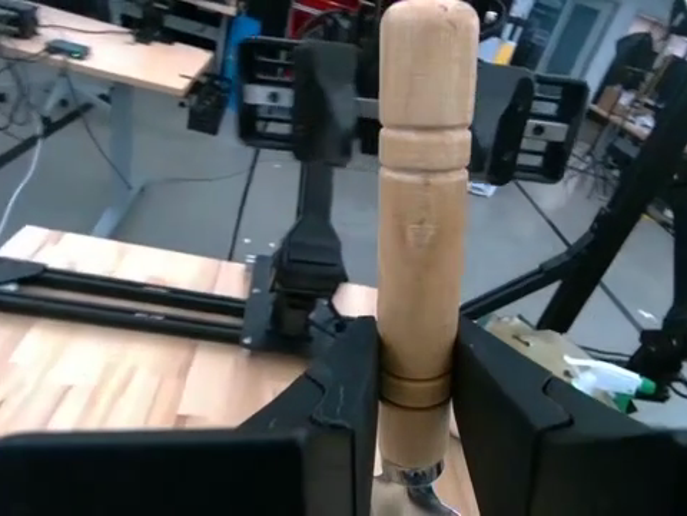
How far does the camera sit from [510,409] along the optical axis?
0.214 ft

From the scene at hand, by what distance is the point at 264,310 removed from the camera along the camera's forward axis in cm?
65.3

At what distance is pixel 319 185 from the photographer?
0.581 metres

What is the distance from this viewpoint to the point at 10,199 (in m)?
2.211

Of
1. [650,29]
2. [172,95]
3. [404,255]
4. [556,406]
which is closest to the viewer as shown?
[556,406]

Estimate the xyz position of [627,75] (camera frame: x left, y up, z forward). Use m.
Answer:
(-3.028, 1.946, 4.725)

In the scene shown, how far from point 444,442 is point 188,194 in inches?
108.18

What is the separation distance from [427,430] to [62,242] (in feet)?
2.427

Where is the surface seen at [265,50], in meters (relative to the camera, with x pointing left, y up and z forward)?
(0.040, 0.106, 0.240)

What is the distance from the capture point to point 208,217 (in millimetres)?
2533

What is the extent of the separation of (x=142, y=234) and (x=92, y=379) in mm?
1852

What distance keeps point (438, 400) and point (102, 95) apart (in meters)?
3.614

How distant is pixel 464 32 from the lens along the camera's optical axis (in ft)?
0.238

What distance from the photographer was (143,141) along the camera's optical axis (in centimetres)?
309.1

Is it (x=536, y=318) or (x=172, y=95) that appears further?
(x=172, y=95)

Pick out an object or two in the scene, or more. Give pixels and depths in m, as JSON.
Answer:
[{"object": "ferrule", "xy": [415, 387], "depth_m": 0.091}]

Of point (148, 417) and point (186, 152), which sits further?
point (186, 152)

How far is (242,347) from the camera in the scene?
619 millimetres
